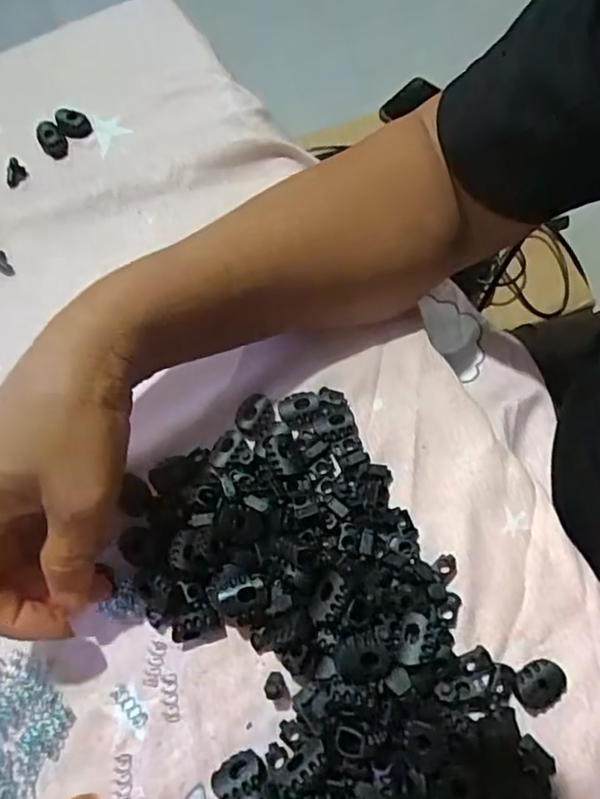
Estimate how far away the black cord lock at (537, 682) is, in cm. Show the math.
Endpoints: (540, 659), (540, 712)
Real size ≈ 2.3 cm
Size in the image = 712 − 659 = 53 px
Focal length ≈ 600 px
Distance = focal length × real size ÷ size in the image = 600 × 2.3 ÷ 53 = 26.0 cm
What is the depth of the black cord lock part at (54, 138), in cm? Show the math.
Endpoints: (39, 123), (64, 157)
Real size ≈ 2.9 cm
Size in the image = √((64 − 39)² + (157 − 123)²) = 42 px
Distance = focal length × real size ÷ size in the image = 600 × 2.9 ÷ 42 = 41.4 cm
